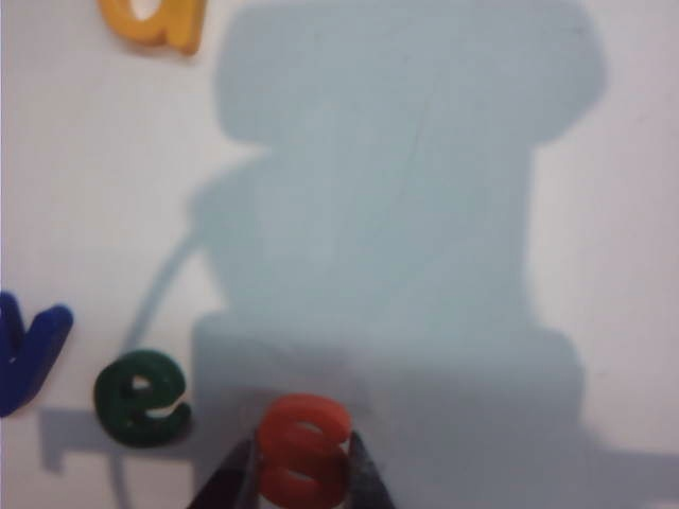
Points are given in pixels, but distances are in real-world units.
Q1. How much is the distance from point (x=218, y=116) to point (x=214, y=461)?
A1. approx. 3.4 inches

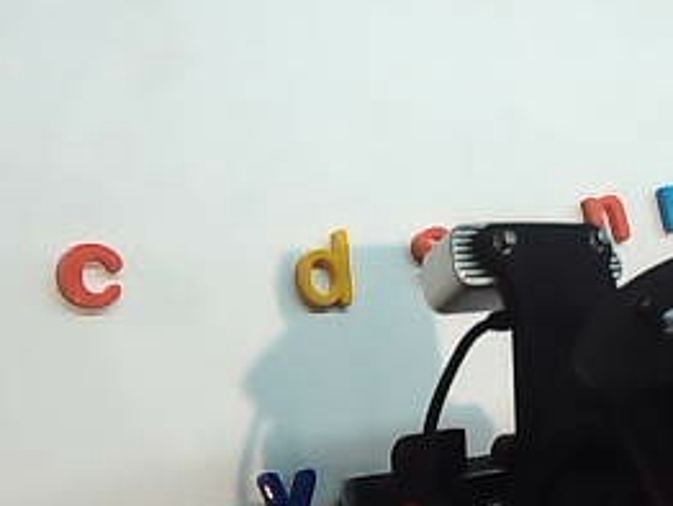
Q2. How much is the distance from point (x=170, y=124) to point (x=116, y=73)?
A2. approx. 1.1 inches

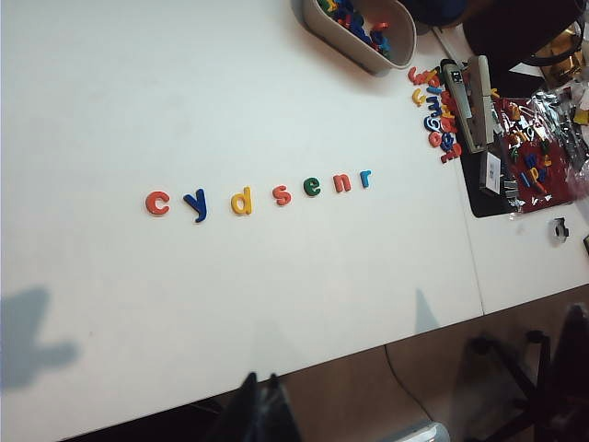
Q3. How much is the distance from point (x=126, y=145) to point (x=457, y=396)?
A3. approx. 68.7 inches

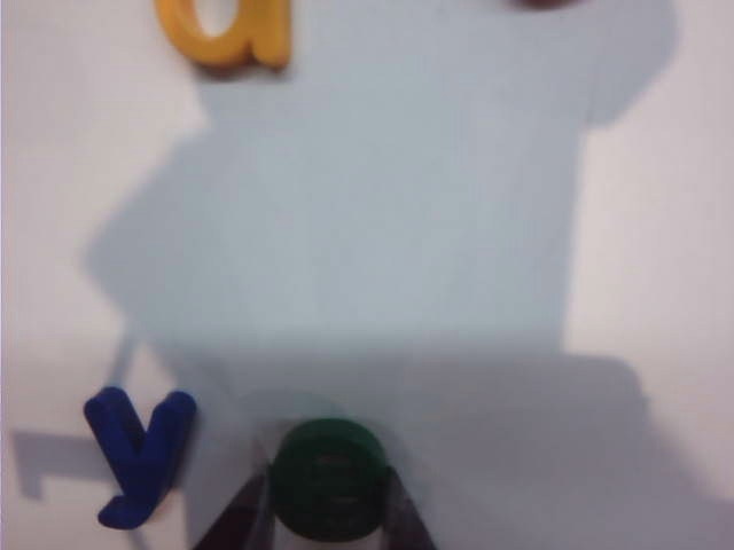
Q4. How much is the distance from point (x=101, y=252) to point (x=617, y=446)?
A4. approx. 4.3 inches

